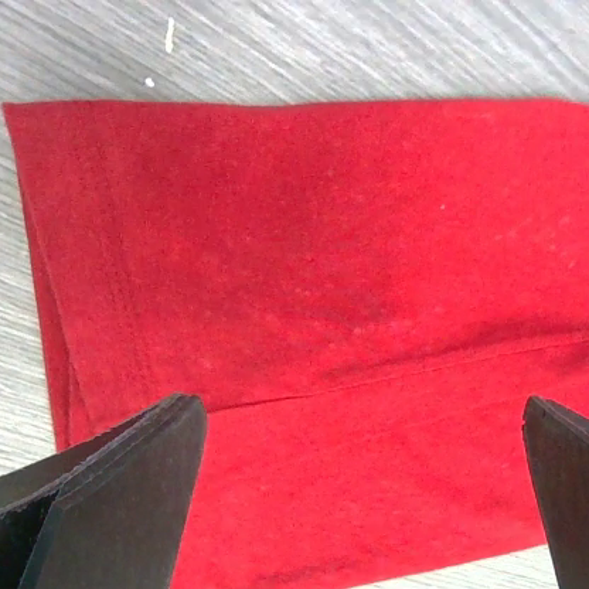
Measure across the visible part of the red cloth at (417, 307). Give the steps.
Actual size ≈ 22.5 cm
Edges: (416, 102), (419, 571)
Size in pixels = √((419 - 416)² + (571 - 102)²) = 469 px
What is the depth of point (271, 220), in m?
0.218
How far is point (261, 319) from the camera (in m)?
0.225
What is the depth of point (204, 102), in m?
0.201
